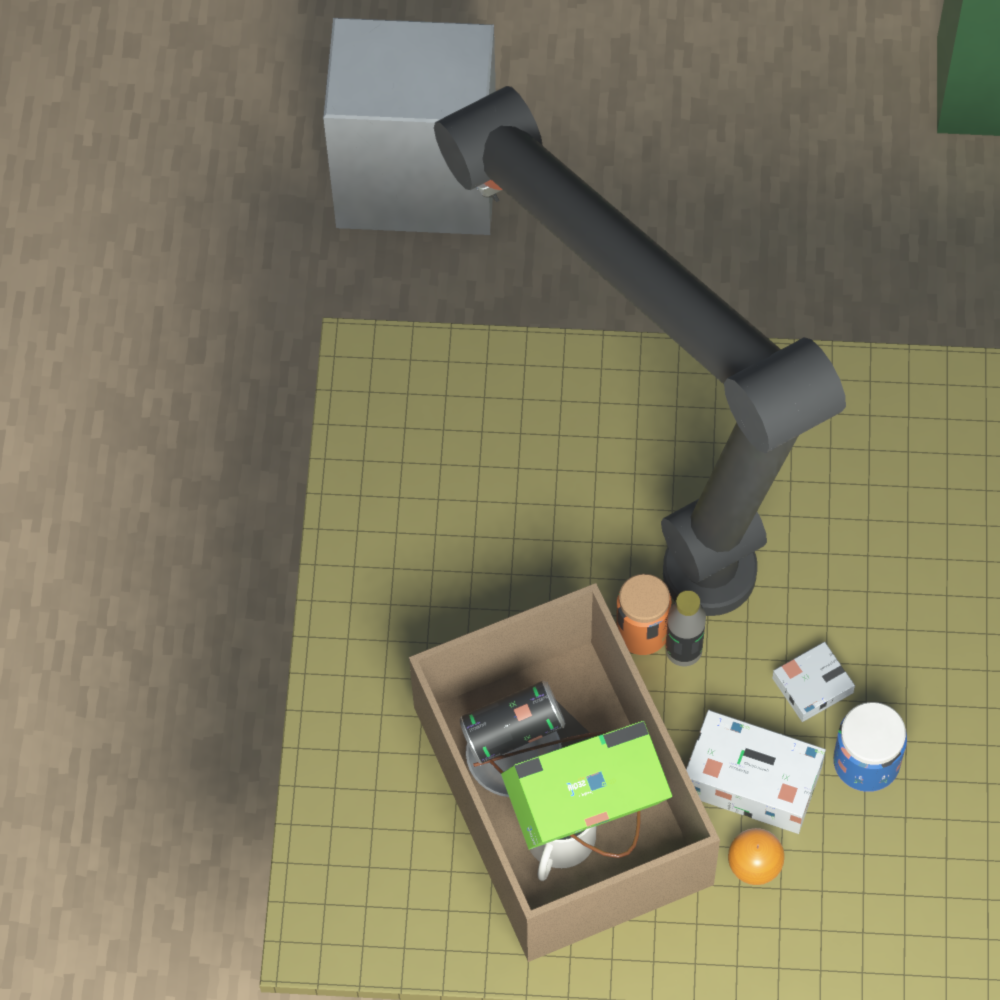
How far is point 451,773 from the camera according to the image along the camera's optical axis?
4243mm

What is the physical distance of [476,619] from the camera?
4.422 metres

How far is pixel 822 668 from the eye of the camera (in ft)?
14.283

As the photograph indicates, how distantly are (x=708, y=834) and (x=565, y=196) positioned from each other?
81.0 cm

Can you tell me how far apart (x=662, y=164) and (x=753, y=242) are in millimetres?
214

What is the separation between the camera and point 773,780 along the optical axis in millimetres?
4246

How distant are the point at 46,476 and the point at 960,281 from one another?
1.540 meters

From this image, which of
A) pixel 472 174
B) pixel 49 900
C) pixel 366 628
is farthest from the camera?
pixel 49 900

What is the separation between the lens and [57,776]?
16.879 feet

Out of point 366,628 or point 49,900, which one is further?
point 49,900

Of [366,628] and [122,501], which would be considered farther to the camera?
[122,501]

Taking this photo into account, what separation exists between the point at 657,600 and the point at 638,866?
386 millimetres

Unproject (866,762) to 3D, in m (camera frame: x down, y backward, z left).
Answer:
(0.334, -4.221, -0.467)

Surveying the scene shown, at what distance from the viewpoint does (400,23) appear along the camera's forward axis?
5.318 meters

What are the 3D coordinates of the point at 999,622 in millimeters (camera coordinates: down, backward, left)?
(163, -4409, -665)

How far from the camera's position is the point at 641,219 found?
5562 millimetres

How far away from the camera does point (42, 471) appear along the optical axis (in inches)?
211.56
